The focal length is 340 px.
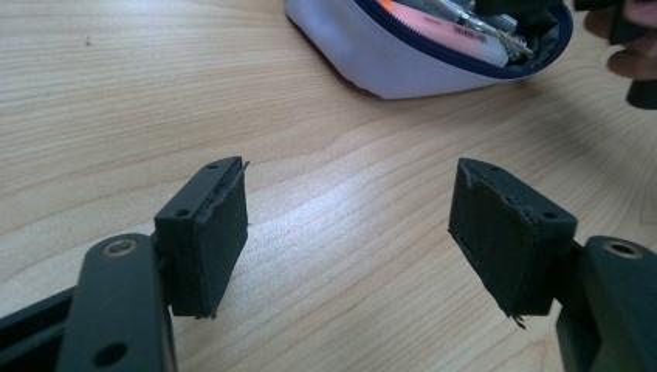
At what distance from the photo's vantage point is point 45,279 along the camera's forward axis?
0.326 ft

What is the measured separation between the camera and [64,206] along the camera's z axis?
0.111 metres

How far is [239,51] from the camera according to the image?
0.178 metres

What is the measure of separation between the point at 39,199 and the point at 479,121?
227mm

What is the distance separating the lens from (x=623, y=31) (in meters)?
0.195

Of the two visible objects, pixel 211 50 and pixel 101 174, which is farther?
pixel 211 50

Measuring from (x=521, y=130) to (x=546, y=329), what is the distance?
0.134m

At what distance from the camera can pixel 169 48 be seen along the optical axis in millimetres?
163

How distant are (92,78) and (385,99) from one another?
144 millimetres

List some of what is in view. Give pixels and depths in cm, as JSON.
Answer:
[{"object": "case", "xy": [403, 62], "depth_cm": 16.9}]

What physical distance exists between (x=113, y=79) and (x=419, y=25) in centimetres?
16.6

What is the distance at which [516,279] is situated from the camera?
0.074 metres

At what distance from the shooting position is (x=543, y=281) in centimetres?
7.2

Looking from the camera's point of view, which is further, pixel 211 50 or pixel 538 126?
pixel 538 126

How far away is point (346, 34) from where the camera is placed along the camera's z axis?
17.4 cm

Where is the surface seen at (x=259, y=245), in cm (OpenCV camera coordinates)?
(-2.6, 2.2, 12.7)

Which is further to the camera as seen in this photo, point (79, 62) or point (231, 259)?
point (79, 62)

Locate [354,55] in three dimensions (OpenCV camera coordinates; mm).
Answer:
(13, -69, 176)
